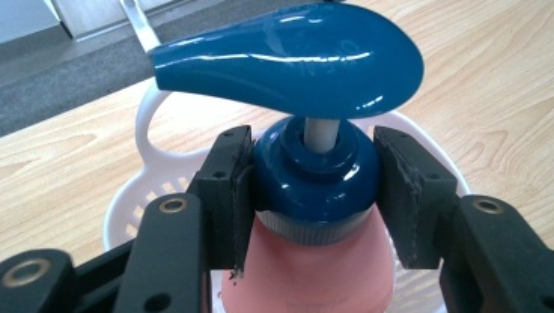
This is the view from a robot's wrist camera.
Input: From where the camera is, is the pink pump bottle at (304, 286) the more distant one compared to the small white basket at (125, 209)? (Y/N)
Output: N.
Input: So how far away from us is the spot at pixel (318, 280) in this picture? (Unit: millimeters)
Output: Depth: 92 mm.
Input: Who's closer to the camera, the spot at pixel (455, 50) or the spot at pixel (160, 214)?
Output: The spot at pixel (160, 214) sits closer.
